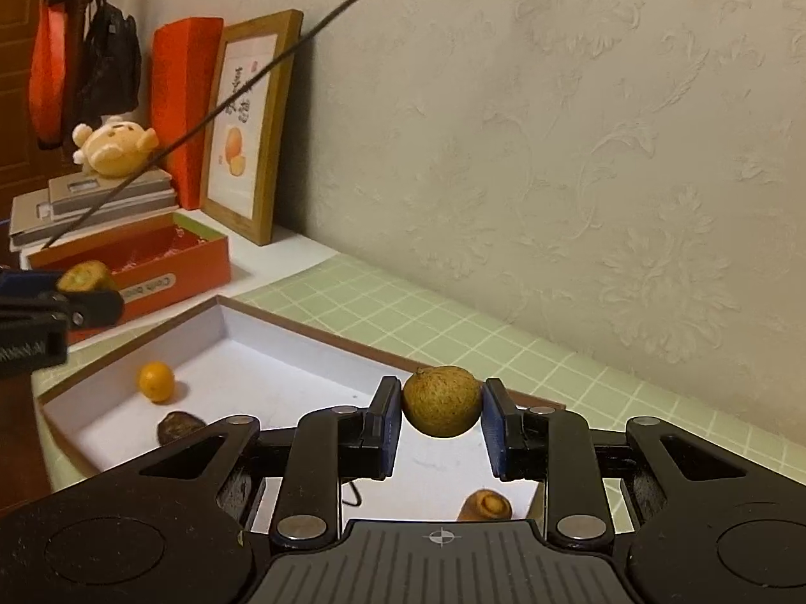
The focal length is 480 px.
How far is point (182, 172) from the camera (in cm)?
79.0
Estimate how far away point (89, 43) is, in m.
0.906
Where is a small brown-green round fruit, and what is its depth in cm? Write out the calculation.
Position in the image: (440, 397)
Edge pixels: (441, 366), (441, 437)
Apparent span = 437 - 366 = 71 px
Real span ~ 2.1 cm
Distance = focal length * real span / apparent span = 480 * 2.1 / 71 = 14.2 cm
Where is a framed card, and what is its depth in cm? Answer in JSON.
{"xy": [242, 140], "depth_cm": 68.5}
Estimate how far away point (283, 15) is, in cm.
57.6
